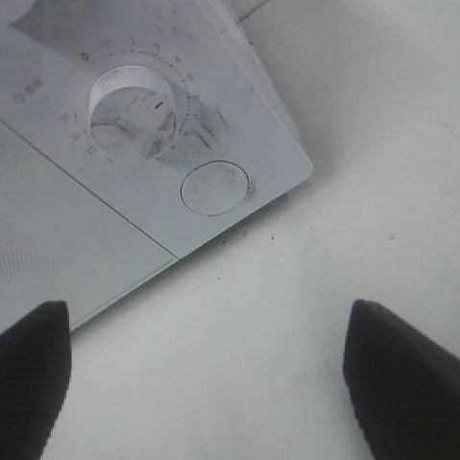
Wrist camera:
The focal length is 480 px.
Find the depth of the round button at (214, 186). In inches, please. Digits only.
10
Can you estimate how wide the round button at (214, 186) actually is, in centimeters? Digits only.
4
